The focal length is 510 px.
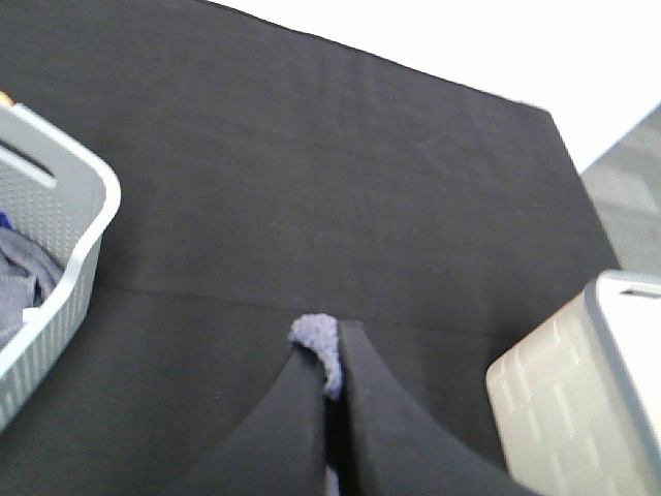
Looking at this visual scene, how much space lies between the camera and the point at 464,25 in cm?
103.1

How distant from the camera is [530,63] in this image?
44.07 inches

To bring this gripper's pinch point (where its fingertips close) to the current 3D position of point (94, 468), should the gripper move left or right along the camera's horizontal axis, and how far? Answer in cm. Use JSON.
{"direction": "left", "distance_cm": 20.5}

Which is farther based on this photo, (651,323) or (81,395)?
(651,323)

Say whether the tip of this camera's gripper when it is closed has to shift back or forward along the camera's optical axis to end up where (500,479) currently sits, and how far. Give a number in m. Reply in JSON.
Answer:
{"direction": "back", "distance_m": 0.059}

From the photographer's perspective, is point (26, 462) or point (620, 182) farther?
point (620, 182)

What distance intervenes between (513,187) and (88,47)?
2.442ft

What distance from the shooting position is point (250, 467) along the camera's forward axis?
6.4 centimetres

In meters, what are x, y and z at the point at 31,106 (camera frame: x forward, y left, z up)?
(0.647, 0.374, 0.149)

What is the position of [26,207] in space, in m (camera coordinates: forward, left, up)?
(0.478, 0.281, 0.017)

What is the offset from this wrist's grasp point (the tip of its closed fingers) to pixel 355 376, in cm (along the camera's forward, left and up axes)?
(-2.9, -0.5, 0.5)

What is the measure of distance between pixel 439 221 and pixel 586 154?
82.2 centimetres

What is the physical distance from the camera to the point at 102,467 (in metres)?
0.45

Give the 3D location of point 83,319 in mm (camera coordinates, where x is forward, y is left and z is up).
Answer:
(508, 243, -93)

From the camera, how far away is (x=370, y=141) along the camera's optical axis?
2.841 feet

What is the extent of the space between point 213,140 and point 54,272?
1.021 feet

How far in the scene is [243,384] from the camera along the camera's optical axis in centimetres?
54.3

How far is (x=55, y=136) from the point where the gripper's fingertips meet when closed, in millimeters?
370

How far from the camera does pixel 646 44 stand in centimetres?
110.7

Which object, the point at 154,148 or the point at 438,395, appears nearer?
the point at 438,395

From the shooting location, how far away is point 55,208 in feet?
1.51

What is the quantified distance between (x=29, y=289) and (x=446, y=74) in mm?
941

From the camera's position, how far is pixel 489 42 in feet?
3.50

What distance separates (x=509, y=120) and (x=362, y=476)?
1.11 m

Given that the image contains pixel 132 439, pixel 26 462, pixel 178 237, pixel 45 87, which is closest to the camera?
pixel 26 462

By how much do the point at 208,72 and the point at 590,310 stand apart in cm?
63.3

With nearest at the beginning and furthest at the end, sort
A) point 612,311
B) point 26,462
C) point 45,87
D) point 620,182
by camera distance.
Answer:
point 26,462, point 612,311, point 45,87, point 620,182
